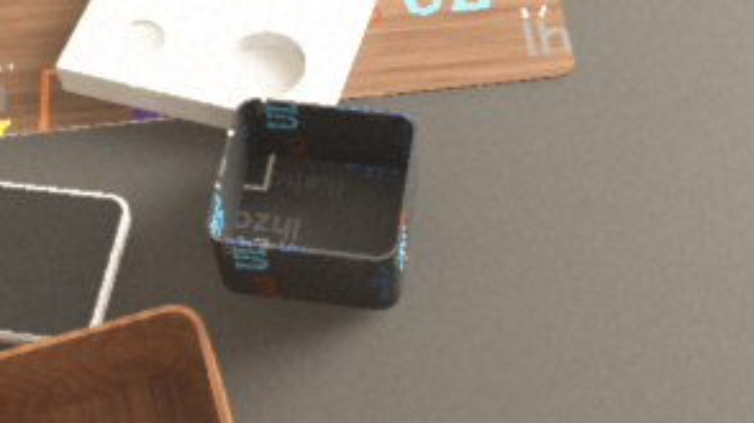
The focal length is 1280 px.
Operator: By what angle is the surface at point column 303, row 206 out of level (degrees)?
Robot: About 0 deg
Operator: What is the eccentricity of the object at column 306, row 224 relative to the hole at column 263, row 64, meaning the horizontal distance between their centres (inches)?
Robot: About 3 in
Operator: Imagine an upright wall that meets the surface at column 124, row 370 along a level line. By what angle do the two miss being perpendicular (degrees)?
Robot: About 90 deg
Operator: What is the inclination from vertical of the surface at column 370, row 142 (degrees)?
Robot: About 0 deg
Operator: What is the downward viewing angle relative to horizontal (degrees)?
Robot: About 60 deg
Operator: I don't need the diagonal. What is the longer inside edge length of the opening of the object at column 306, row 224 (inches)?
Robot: About 3 in
